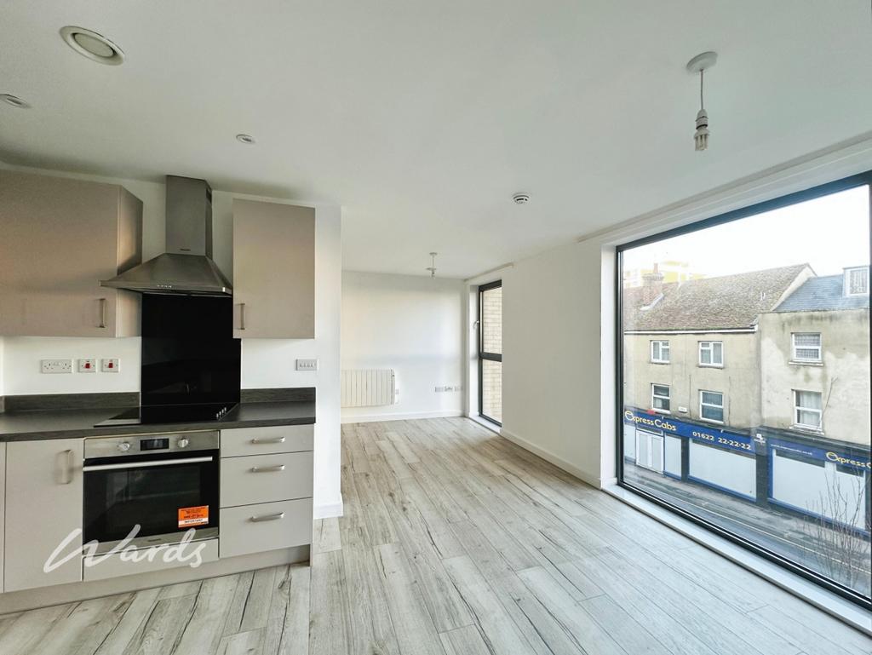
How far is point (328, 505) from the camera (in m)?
2.775
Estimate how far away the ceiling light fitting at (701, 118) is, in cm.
128.6
